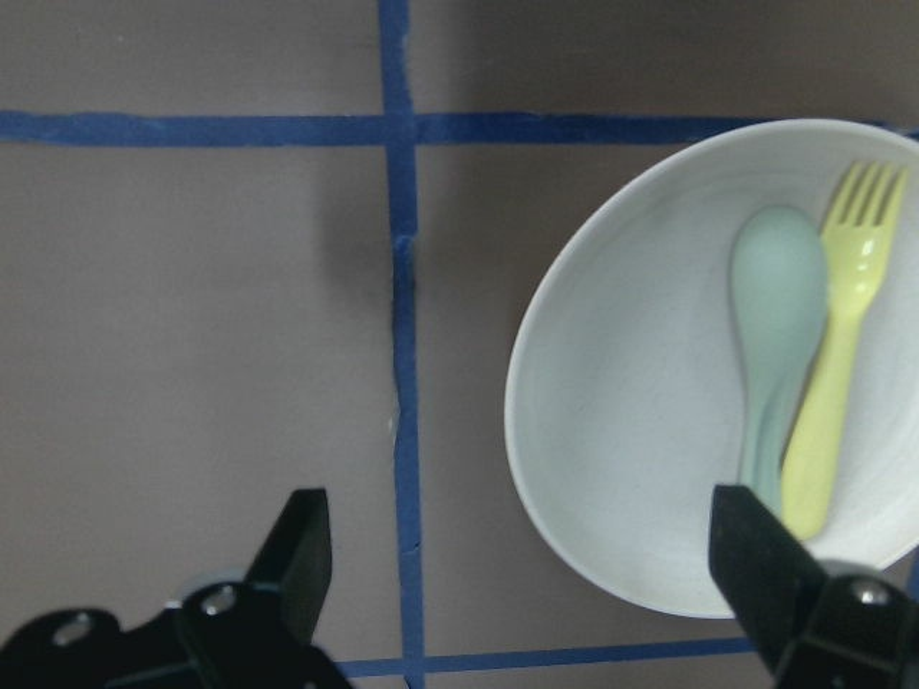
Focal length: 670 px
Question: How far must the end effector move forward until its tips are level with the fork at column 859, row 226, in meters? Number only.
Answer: 0.100

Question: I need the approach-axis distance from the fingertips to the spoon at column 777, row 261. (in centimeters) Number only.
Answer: 10.7

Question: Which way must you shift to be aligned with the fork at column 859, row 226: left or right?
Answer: right

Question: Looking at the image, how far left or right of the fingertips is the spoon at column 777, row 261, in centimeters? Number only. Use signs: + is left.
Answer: -10.1

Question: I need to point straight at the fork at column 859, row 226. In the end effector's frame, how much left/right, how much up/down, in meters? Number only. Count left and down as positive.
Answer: [-0.126, -0.062]

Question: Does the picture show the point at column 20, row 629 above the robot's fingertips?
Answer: no

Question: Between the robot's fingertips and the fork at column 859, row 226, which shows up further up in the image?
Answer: the fork at column 859, row 226

